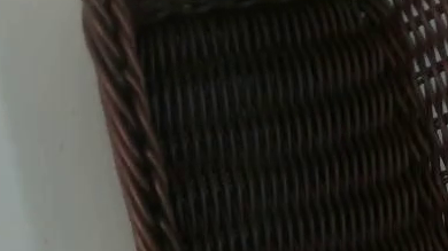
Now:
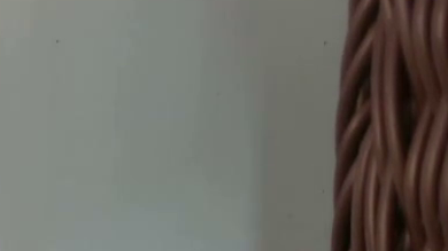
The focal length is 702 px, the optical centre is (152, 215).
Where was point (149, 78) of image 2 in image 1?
[124, 247]
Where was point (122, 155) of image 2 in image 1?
out of view
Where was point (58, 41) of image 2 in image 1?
[44, 233]
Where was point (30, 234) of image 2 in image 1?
out of view
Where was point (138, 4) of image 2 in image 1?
[105, 192]
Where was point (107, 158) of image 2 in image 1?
out of view
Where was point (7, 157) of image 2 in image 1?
out of view
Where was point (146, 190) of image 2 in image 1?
out of view
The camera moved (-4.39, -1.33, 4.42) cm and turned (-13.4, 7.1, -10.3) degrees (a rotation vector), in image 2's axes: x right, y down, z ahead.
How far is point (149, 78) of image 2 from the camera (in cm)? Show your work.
Match in image 1: (124, 247)
Lens distortion: small
With the camera's turn undone = (124, 247) rotated by (13.4, -7.1, 10.3) degrees = (44, 67)
Disparity in x = 44 - 149 = -105 px
Pixels from centre = 44 - 152 = -108 px
Depth = (focal length · move right - pixels from centre · move ahead) / disparity = (702 · (-4.39) - (-108) · 4.42) / (-105) = (-3081.78 - (-477.36)) / (-105) = -2604.42 / (-105) = 24.8 cm
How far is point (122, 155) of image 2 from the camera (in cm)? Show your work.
Match in image 1: out of view, so can't triangulate
Depth ≈ 25.0 cm
